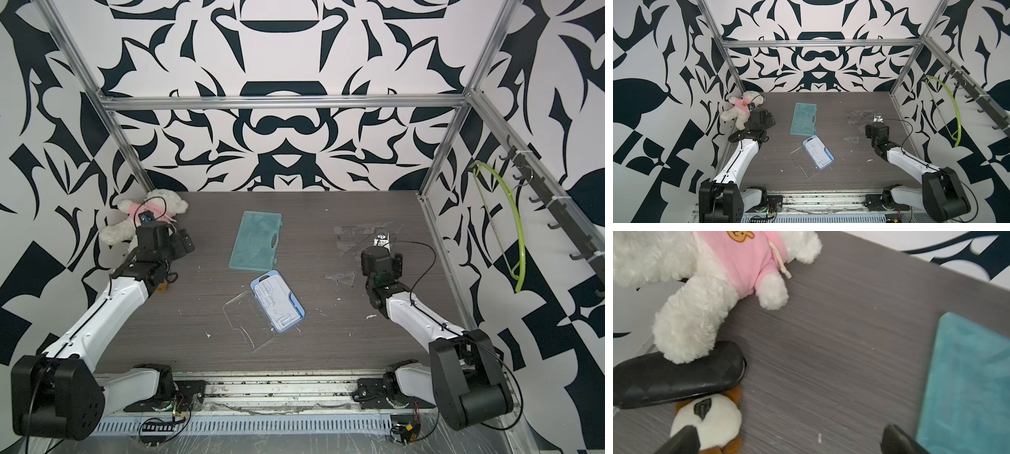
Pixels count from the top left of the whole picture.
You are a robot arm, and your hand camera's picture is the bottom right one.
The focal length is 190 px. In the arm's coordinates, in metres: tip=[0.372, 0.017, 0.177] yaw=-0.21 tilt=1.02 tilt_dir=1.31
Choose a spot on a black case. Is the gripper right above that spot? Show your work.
Black case: at (672, 379)
Going straight down, the gripper lands at: (774, 448)
Offset right in the picture ≈ -0.117 m
Offset up in the picture ≈ 0.062 m
Picture right, in the arm's axes = (cos(yaw), sin(yaw)) = (cos(-0.21), sin(-0.21)) = (0.978, -0.208)
Picture up, in the arm's axes = (-sin(yaw), cos(yaw)) = (0.208, 0.978)
Move = offset right * picture right + offset up * picture up = -0.117 * (0.978, -0.208) + 0.062 * (0.208, 0.978) = (-0.102, 0.085) m
Target = tip + move = (0.372, 0.017) + (-0.102, 0.085) = (0.270, 0.102) m
Distance to move = sqrt((-0.102)^2 + 0.085^2) = 0.133 m
Lined up (within 0.02 m)? 0.133 >= 0.02, so no
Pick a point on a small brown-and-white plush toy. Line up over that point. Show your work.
Small brown-and-white plush toy: at (711, 430)
Going straight down, the gripper lands at: (774, 448)
Offset right in the picture ≈ -0.069 m
Offset up in the picture ≈ 0.015 m
Picture right, in the arm's axes = (cos(yaw), sin(yaw)) = (cos(-0.21), sin(-0.21)) = (0.978, -0.208)
Picture up, in the arm's axes = (-sin(yaw), cos(yaw)) = (0.208, 0.978)
Move = offset right * picture right + offset up * picture up = -0.069 * (0.978, -0.208) + 0.015 * (0.208, 0.978) = (-0.064, 0.029) m
Target = tip + move = (0.372, 0.017) + (-0.064, 0.029) = (0.308, 0.046) m
Distance to move = sqrt((-0.064)^2 + 0.029^2) = 0.070 m
Lined up before the move (within 0.02 m)? 0.070 >= 0.02, so no
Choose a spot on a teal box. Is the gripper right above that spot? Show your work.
Teal box: at (984, 400)
Going straight down, the gripper lands at: (774, 448)
Offset right in the picture ≈ 0.293 m
Offset up in the picture ≈ 0.053 m
Picture right, in the arm's axes = (cos(yaw), sin(yaw)) = (cos(-0.21), sin(-0.21)) = (0.978, -0.208)
Picture up, in the arm's axes = (-sin(yaw), cos(yaw)) = (0.208, 0.978)
Move = offset right * picture right + offset up * picture up = 0.293 * (0.978, -0.208) + 0.053 * (0.208, 0.978) = (0.298, -0.009) m
Target = tip + move = (0.372, 0.017) + (0.298, -0.009) = (0.670, 0.008) m
Distance to move = sqrt(0.298^2 + (-0.009)^2) = 0.298 m
Lined up (within 0.02 m)? 0.298 >= 0.02, so no
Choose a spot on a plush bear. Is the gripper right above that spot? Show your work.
Plush bear: at (715, 250)
Going straight down, the gripper lands at: (774, 448)
Offset right in the picture ≈ -0.086 m
Offset up in the picture ≈ 0.210 m
Picture right, in the arm's axes = (cos(yaw), sin(yaw)) = (cos(-0.21), sin(-0.21)) = (0.978, -0.208)
Picture up, in the arm's axes = (-sin(yaw), cos(yaw)) = (0.208, 0.978)
Move = offset right * picture right + offset up * picture up = -0.086 * (0.978, -0.208) + 0.210 * (0.208, 0.978) = (-0.040, 0.223) m
Target = tip + move = (0.372, 0.017) + (-0.040, 0.223) = (0.332, 0.240) m
Distance to move = sqrt((-0.040)^2 + 0.223^2) = 0.227 m
Lined up (within 0.02 m)? 0.227 >= 0.02, so no
